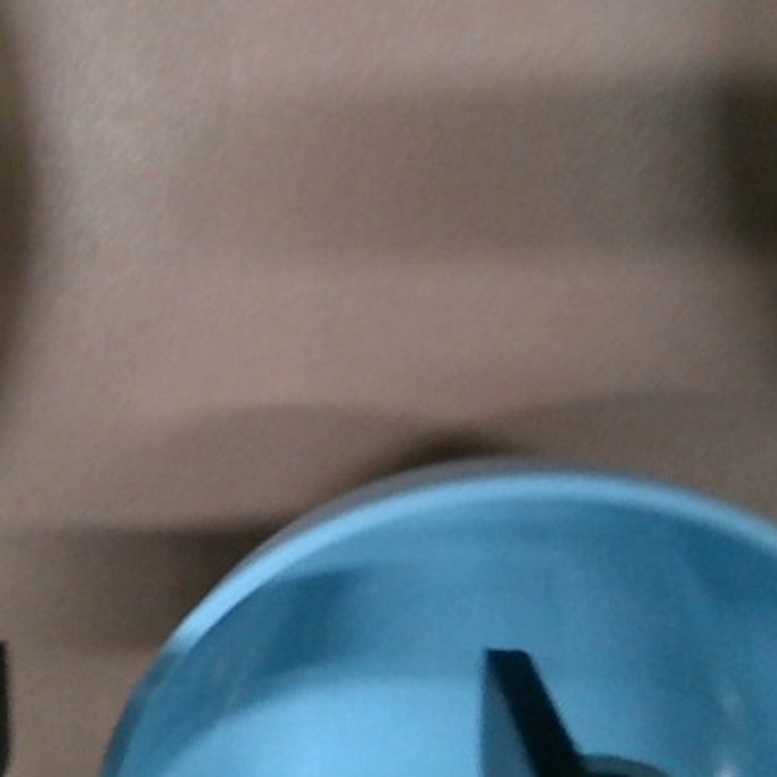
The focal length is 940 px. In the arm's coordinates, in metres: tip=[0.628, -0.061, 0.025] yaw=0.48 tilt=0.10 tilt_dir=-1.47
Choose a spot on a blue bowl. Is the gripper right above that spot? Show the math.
Blue bowl: at (685, 613)
Where the gripper would land: (254, 660)
Gap right in the image ≈ 0.083 m
Gap up in the image ≈ 0.010 m
Image right, in the arm's axes = (cos(yaw), sin(yaw)) = (cos(0.48), sin(0.48)) = (0.887, 0.462)
Image up, in the arm's axes = (-sin(yaw), cos(yaw)) = (-0.462, 0.887)
Move = gap right × image right + gap up × image up = 0.083 × (0.887, 0.462) + 0.010 × (-0.462, 0.887) = (0.069, 0.047) m
New position = tip + move = (0.628, -0.061) + (0.069, 0.047) = (0.697, -0.014) m
Length of the move = √(0.069² + 0.047²) = 0.083 m
Lined up (within 0.02 m)? 0.083 ≥ 0.02, so no
